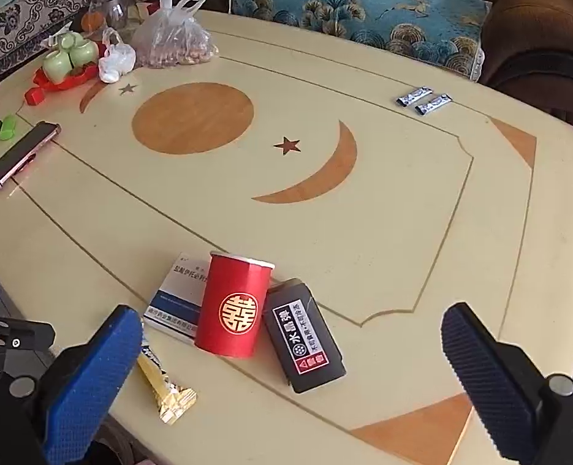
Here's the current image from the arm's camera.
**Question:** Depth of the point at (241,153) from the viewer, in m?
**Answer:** 0.517 m.

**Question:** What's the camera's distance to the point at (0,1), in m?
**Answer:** 1.204 m.

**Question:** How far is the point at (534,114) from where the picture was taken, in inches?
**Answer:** 23.0 in.

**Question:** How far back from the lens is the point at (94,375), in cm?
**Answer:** 8.2 cm.

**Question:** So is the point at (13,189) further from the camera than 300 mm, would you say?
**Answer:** Yes.

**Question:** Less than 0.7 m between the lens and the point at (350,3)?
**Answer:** No.

